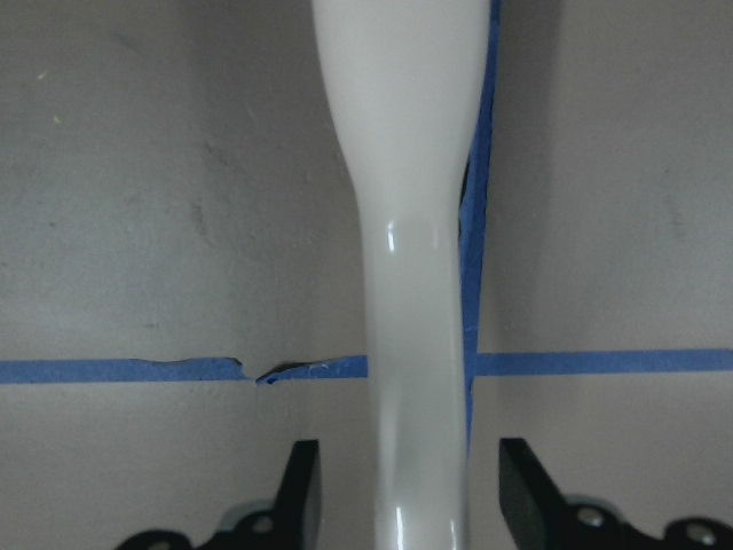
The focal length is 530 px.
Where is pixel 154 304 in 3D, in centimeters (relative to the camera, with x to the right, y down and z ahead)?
(-7.7, 1.0, 19.2)

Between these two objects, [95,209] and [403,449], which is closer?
[403,449]

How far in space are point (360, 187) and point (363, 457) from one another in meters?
0.136

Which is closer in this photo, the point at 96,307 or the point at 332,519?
the point at 96,307

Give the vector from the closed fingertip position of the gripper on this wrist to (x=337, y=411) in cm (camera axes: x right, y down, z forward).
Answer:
(-2.4, -0.4, 5.0)

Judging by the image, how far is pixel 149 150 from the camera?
0.563 feet

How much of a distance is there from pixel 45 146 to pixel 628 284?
0.204 m

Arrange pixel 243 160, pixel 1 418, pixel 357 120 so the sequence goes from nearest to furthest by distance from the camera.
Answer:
1. pixel 357 120
2. pixel 243 160
3. pixel 1 418

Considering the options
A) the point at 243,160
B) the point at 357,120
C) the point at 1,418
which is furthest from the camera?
the point at 1,418

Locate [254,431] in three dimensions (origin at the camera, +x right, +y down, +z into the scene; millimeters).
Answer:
(-45, 62, 213)

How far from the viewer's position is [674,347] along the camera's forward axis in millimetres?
203

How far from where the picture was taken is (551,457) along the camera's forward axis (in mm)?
221

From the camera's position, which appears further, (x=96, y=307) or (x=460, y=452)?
(x=96, y=307)

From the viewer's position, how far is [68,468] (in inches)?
8.58

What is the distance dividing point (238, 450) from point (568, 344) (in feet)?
0.450

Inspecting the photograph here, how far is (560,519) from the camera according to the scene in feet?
0.359

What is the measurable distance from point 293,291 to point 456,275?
8.0 centimetres

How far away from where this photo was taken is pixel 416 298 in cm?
12.2

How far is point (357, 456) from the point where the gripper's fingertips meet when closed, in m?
0.063

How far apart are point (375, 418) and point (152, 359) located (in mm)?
109

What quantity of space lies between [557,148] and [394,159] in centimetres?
8.2

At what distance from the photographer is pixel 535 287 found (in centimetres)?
19.2

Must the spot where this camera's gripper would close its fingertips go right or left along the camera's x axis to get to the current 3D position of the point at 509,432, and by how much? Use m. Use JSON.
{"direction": "right", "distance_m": 0.045}

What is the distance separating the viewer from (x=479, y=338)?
199mm

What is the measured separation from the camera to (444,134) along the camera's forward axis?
116mm

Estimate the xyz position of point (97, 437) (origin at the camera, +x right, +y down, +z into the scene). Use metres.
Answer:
(-0.108, 0.064, 0.213)

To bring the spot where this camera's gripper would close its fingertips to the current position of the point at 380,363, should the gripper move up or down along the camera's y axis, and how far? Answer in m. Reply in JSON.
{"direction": "up", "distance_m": 0.037}
